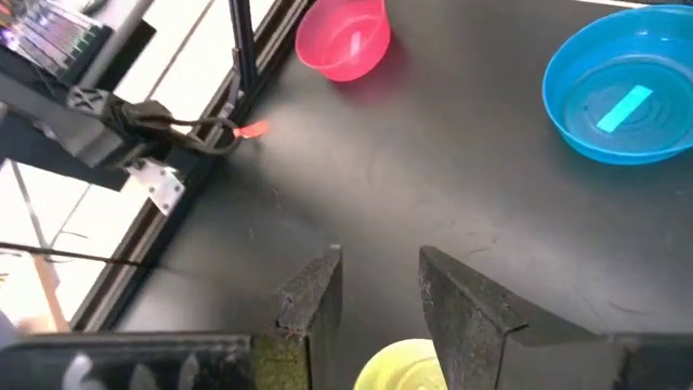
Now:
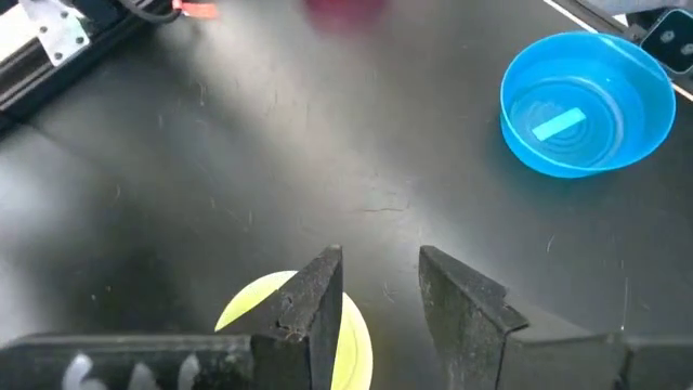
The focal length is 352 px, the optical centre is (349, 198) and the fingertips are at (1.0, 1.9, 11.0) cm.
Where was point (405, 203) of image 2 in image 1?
[490, 238]
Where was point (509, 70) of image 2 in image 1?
[546, 79]
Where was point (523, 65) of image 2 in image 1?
[560, 67]
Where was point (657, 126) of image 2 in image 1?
out of view
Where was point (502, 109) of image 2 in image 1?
[553, 120]
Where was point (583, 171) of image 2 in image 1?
[667, 153]
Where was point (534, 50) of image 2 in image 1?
[567, 49]
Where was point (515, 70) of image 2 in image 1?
[554, 76]
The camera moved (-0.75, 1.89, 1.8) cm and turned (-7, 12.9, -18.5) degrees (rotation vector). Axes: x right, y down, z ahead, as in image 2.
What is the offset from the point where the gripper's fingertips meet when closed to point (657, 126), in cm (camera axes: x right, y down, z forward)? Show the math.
Match in image 1: out of view, so can't triangulate
Estimated depth ≈ 25.4 cm
Right of the camera ≈ 22.6 cm
Down from the camera ≈ -5.3 cm
Offset = (right, down, depth) − fingertips = (22.6, -5.3, 25.4) − (1.0, 1.9, 11.0) = (21.6, -7.2, 14.4) cm
Is that point where the fingertips would close? no
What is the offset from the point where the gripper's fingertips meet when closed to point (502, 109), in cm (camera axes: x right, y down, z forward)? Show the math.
Match in image 1: (553, 120)
Lens distortion: small
With the camera's turn undone = (553, 120) rotated by (7, -12.9, 18.5) degrees = (481, 137)
Parallax in y = 137 − 109 = 28 px
Pixels from centre = 137 − 198 = -61 px
Depth = (focal length × move down − pixels from centre × move ahead) ÷ parallax = (352 × 1.89 − (-61) × 1.8) ÷ 28 = (665.28 − (-109.8)) ÷ 28 = 775.08 ÷ 28 = 27.7 cm
Right of the camera ≈ 12.2 cm
Down from the camera ≈ -7.0 cm
Offset = (right, down, depth) − fingertips = (12.2, -7.0, 27.7) − (1.0, 1.9, 11.0) = (11.2, -8.9, 16.7) cm
Is that point where the fingertips would close? no
